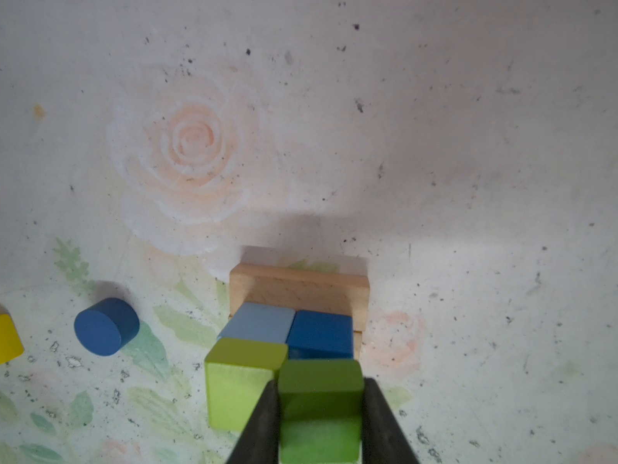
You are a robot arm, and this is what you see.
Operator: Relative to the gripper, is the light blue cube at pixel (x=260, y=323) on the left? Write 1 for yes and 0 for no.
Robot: 1
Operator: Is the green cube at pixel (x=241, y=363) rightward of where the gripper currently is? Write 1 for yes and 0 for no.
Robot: 0
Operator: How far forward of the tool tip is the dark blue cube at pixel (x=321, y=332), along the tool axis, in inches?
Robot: Something like 1.2 in.
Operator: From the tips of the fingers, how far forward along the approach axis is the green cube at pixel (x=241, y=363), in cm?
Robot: 0.9 cm or so.
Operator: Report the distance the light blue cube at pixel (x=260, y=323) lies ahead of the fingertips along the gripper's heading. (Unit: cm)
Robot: 3.5 cm forward.
